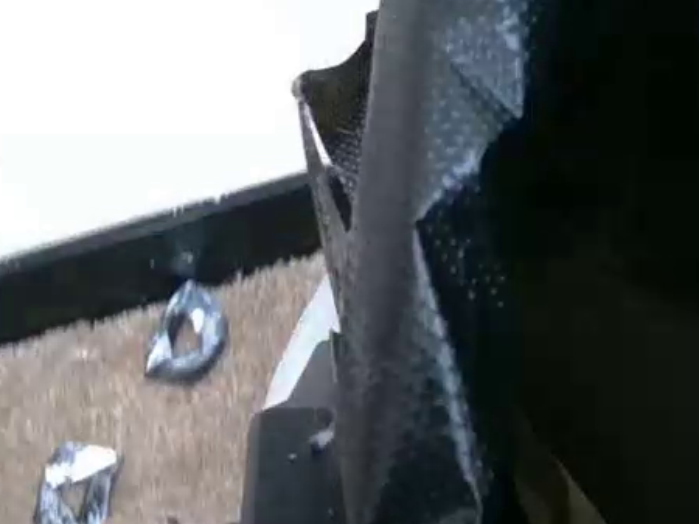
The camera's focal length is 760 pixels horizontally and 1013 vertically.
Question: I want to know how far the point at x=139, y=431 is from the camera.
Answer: 48.5 centimetres

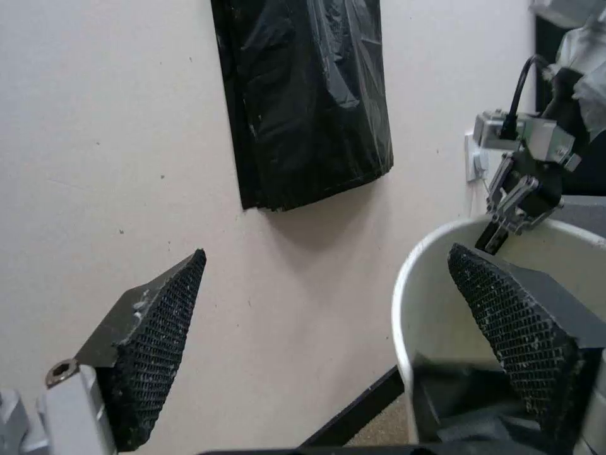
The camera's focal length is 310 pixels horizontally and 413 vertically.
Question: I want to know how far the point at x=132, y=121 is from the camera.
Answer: 39.8 centimetres

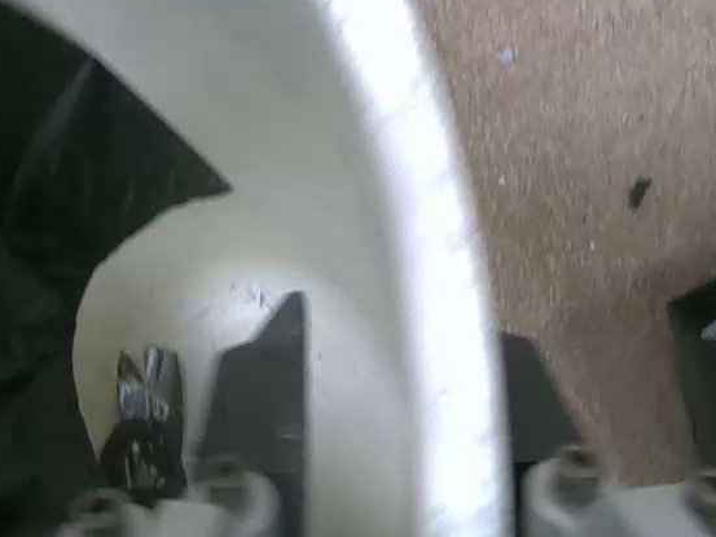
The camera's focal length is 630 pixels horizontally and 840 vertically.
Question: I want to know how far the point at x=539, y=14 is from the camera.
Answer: 37.7 centimetres

